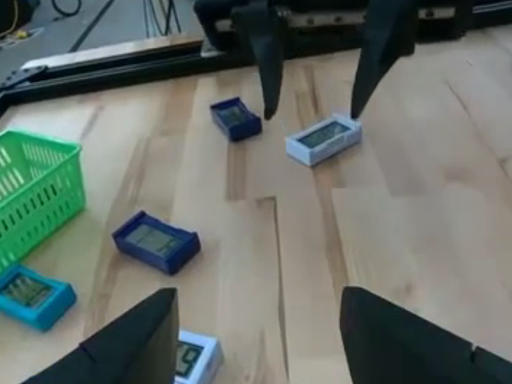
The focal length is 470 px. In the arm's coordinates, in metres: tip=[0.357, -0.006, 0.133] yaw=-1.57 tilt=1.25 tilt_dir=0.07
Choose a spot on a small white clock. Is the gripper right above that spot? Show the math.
Small white clock: pixel (197, 348)
Spot straight below the gripper: below the image
Error right in the image ≈ -0.050 m
Error up in the image ≈ 0.092 m
Image right, in the arm's axes = (cos(yaw), sin(yaw)) = (cos(-1.57), sin(-1.57)) = (0.001, -1.000)
Image up, in the arm's axes = (-sin(yaw), cos(yaw)) = (1.000, 0.001)
Move = error right × image right + error up × image up = -0.050 × (0.001, -1.000) + 0.092 × (1.000, 0.001) = (0.092, 0.050) m
Target = tip + move = (0.357, -0.006) + (0.092, 0.050) = (0.449, 0.044) m
Distance to move = √(0.092² + 0.050²) = 0.105 m
Lined up (within 0.02 m)? 0.105 ≥ 0.02, so no
